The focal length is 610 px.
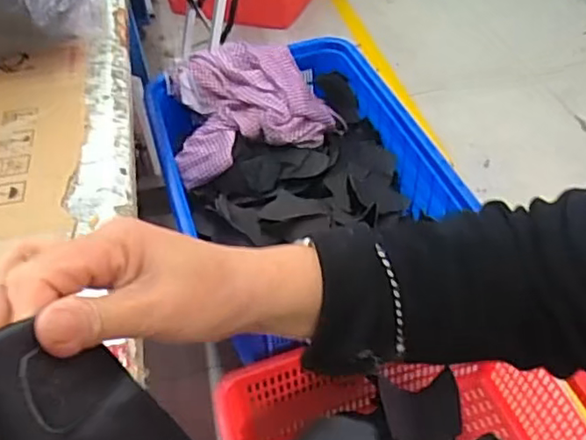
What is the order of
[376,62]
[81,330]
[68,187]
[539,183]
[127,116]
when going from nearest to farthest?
[81,330] < [68,187] < [127,116] < [539,183] < [376,62]

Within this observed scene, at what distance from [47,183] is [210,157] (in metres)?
0.685

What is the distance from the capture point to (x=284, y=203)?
124.3cm

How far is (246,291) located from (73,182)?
15.21 inches

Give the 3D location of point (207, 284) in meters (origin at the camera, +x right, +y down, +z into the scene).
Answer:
(-0.042, 0.031, 0.296)

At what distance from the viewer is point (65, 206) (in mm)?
605

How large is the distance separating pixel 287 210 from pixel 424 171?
0.939 feet

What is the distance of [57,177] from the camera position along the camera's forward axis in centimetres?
63.3

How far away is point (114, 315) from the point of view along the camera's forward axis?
272mm

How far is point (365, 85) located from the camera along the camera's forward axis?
1.398 meters

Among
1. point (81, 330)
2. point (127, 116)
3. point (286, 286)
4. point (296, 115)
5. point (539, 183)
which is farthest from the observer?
point (539, 183)

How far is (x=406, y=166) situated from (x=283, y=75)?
36.8 centimetres

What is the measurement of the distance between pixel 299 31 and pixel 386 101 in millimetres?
1102

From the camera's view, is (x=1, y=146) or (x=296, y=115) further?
(x=296, y=115)

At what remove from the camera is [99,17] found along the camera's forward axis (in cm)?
88.3

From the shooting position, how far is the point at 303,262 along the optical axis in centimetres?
33.4

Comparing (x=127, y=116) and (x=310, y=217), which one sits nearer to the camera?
(x=127, y=116)

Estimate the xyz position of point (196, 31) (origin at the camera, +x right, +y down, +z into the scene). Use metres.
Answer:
(-0.338, -0.666, 2.126)

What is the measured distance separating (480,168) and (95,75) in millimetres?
1236

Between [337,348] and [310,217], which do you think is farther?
[310,217]

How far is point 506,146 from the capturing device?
5.843 feet

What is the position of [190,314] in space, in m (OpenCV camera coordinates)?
(-0.048, 0.045, 0.289)

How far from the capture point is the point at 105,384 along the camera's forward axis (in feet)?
0.877
